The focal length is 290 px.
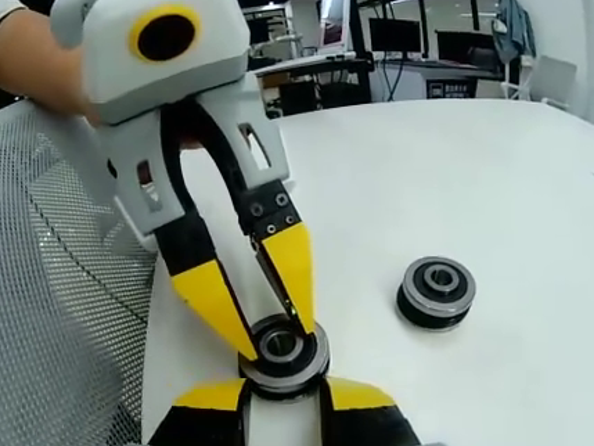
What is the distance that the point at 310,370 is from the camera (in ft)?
0.369

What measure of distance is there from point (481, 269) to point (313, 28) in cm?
516.1

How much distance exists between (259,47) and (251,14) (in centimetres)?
185.4

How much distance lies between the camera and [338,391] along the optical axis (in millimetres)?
94

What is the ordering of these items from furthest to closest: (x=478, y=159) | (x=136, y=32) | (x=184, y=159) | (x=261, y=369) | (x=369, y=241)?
(x=184, y=159)
(x=478, y=159)
(x=369, y=241)
(x=261, y=369)
(x=136, y=32)

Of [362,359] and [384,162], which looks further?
[384,162]

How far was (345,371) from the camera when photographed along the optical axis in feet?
0.413

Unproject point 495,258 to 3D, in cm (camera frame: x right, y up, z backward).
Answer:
(14.0, -2.2, -17.3)

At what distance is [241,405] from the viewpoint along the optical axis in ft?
0.269

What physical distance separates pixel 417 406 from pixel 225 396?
0.274 ft

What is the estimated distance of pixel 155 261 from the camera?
22.8 cm

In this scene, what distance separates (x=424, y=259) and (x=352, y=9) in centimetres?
69.4

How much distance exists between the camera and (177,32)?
0.089 m

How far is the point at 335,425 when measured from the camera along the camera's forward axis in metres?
0.074

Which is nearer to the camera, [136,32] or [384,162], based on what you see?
[136,32]

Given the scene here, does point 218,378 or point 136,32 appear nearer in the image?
point 136,32

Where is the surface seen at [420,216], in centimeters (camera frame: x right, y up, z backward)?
(10.1, 0.6, -22.6)

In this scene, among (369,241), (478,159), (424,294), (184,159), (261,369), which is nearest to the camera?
(261,369)

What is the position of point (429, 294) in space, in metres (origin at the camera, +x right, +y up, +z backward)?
(0.069, -0.035, -0.137)

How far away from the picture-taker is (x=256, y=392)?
117 millimetres

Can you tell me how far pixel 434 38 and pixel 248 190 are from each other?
425.0 centimetres

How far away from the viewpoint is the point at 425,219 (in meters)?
0.222

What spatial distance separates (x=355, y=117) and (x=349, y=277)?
1.402ft
